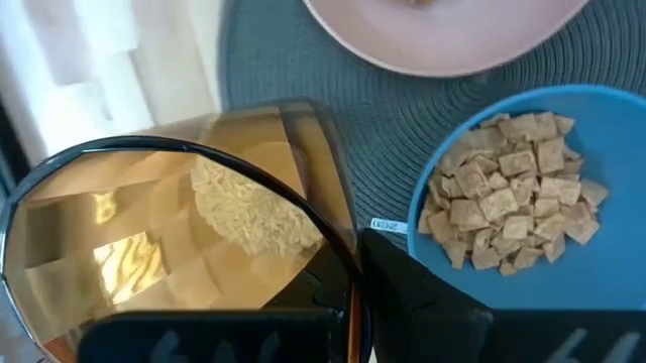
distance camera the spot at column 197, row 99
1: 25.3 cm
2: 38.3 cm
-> 1
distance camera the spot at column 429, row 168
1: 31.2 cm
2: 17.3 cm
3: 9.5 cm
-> 2
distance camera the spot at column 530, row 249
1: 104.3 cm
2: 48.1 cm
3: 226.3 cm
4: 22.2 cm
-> 4
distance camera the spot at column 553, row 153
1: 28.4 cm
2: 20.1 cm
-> 2
